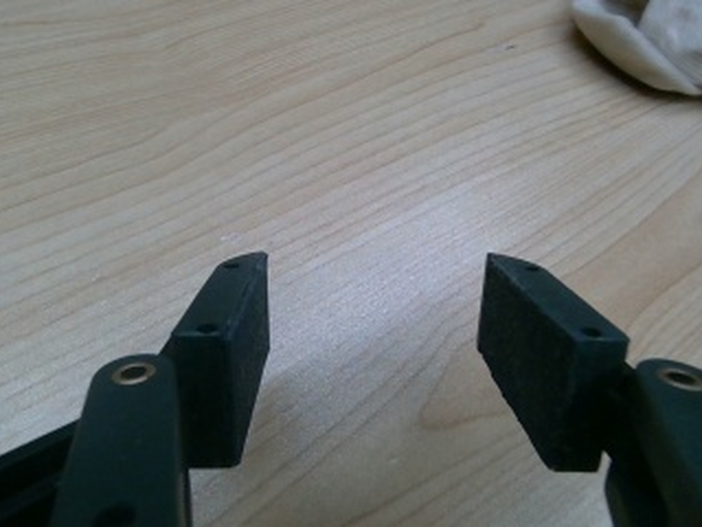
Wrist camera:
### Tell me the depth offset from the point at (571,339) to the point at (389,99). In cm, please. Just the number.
11.8

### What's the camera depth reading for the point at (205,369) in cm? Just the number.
6.9

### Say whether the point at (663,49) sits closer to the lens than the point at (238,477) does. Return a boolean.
False

